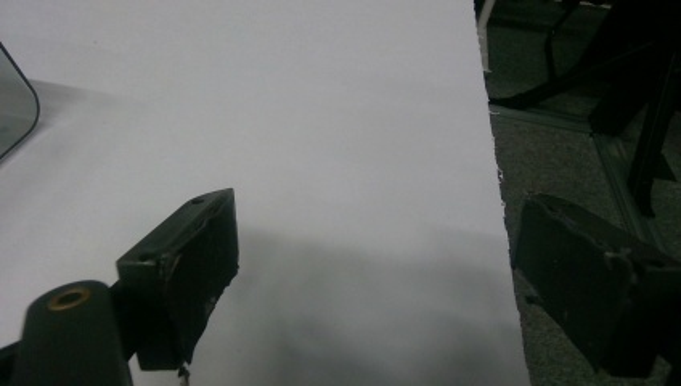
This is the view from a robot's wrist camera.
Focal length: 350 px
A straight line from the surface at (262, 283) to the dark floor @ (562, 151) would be 48.7 in long.
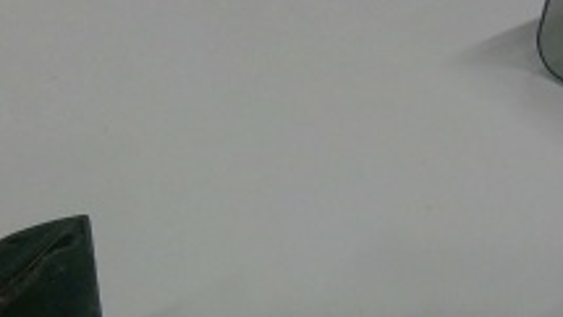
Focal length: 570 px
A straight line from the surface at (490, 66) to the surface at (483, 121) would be 1.5 in long.
